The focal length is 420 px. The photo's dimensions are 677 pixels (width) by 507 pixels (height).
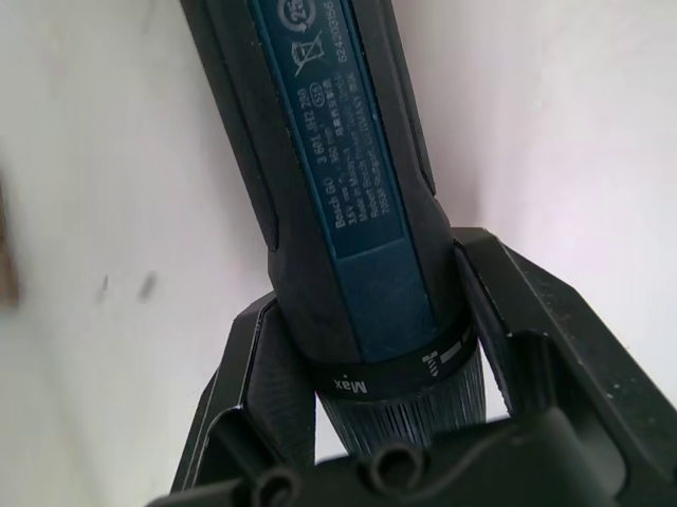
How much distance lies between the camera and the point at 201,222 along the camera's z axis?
0.328 feet

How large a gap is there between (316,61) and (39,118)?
0.076m

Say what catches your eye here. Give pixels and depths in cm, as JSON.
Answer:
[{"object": "electric screwdriver", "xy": [328, 158], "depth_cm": 6.5}]

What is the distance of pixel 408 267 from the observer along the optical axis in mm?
71

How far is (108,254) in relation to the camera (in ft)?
0.348

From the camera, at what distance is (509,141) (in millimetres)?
98

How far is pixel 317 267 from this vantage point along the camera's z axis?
0.070m

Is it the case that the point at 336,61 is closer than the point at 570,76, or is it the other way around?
the point at 336,61

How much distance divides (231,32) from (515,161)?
71 mm

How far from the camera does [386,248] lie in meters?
0.069

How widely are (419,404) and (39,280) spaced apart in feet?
0.337

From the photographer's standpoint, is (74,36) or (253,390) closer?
(253,390)

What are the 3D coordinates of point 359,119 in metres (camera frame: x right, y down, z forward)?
(0.003, -0.020, 0.064)

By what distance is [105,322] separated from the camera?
0.367ft

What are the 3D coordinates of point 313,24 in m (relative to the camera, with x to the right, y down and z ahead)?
(-0.004, -0.034, 0.061)

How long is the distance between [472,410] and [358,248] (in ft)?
0.150

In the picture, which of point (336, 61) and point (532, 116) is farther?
point (532, 116)

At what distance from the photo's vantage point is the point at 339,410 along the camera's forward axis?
8.3cm
